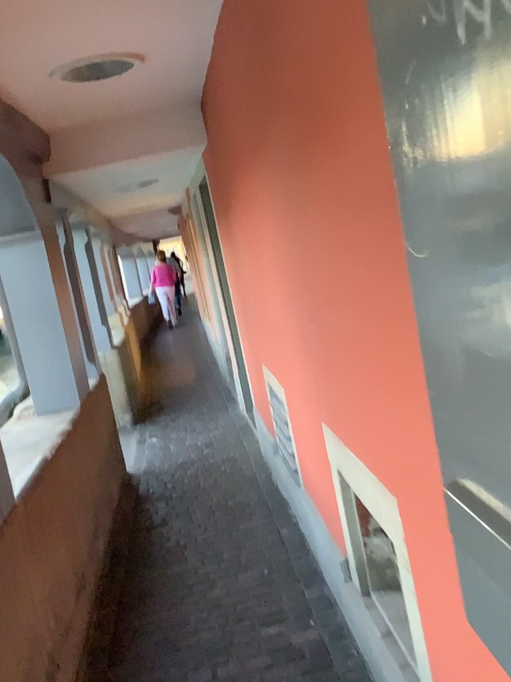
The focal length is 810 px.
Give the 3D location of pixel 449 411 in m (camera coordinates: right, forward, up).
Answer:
(0.24, 0.98, -0.09)

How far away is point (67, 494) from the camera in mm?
3490

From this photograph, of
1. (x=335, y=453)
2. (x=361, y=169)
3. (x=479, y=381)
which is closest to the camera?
(x=479, y=381)

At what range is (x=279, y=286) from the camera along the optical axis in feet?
9.37

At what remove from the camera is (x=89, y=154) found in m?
4.79

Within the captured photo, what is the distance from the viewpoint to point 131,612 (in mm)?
3343

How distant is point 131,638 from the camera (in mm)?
3086

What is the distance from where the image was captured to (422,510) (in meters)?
1.60

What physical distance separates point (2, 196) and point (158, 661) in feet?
7.84

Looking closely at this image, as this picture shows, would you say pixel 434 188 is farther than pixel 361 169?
No

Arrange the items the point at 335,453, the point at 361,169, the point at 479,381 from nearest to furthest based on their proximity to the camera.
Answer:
1. the point at 479,381
2. the point at 361,169
3. the point at 335,453

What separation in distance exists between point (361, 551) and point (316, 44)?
1531 millimetres

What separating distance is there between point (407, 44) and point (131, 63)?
2.67 m

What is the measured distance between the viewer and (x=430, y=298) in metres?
0.96

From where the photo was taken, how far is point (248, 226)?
10.0 feet

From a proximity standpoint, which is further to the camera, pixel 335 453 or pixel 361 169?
pixel 335 453

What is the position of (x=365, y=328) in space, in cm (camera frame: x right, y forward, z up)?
(22, 162, 3)

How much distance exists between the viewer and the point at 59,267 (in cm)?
443

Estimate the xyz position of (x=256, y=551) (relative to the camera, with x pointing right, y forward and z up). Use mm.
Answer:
(4, 3701, -975)

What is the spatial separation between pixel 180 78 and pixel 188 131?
3.65ft

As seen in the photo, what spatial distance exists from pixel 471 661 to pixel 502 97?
39.2 inches

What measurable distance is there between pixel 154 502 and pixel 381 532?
261cm
